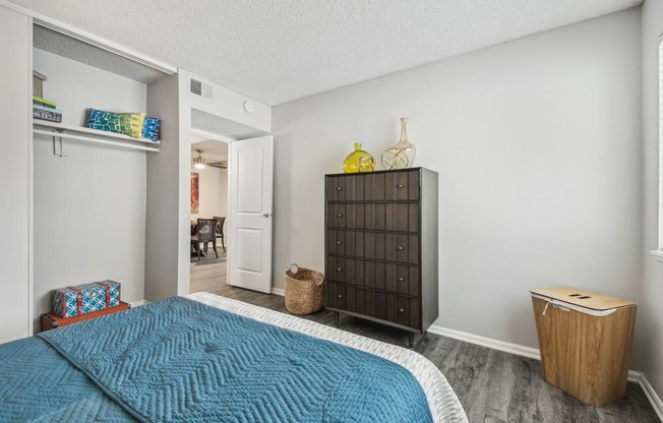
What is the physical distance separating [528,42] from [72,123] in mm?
3973

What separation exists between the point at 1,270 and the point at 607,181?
4.11 m

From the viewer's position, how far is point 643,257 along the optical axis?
1.92 m

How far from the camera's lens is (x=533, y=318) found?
2.29m

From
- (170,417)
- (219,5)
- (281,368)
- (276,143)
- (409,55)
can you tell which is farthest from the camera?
(276,143)

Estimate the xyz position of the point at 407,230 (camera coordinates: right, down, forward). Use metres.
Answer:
(0.59, 0.15, 2.34)

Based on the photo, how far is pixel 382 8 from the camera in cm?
203

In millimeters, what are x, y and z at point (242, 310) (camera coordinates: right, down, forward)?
(-472, 526, 1583)

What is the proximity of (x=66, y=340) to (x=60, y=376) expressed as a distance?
0.31 metres

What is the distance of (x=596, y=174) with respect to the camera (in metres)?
2.08

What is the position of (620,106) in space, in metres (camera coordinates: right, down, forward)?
(1.95, -0.71, 2.01)

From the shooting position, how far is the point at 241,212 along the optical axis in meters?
4.04

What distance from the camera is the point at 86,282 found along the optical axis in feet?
9.40

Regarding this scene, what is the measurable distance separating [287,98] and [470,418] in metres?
3.47

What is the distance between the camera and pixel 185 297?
5.84ft

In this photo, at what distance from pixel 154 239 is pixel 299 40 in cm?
246

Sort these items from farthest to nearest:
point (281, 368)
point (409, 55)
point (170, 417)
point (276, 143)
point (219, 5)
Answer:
point (276, 143)
point (409, 55)
point (219, 5)
point (281, 368)
point (170, 417)

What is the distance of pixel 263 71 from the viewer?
2973 mm

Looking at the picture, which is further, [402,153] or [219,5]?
[402,153]

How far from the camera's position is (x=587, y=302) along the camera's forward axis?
1764 mm

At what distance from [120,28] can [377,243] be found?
2640 millimetres

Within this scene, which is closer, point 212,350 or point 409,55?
point 212,350

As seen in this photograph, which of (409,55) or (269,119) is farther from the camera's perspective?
(269,119)
